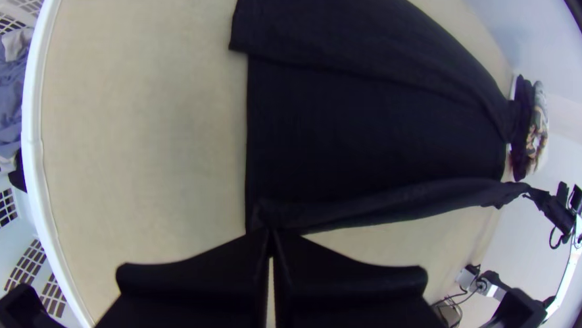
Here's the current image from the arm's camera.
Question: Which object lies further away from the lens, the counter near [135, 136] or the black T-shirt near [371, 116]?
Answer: That would be the black T-shirt.

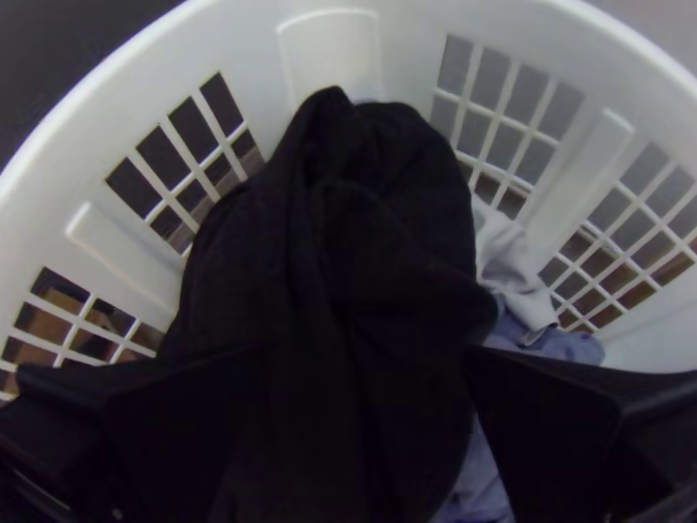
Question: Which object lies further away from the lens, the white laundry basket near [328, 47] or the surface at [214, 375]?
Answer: That would be the white laundry basket near [328, 47].

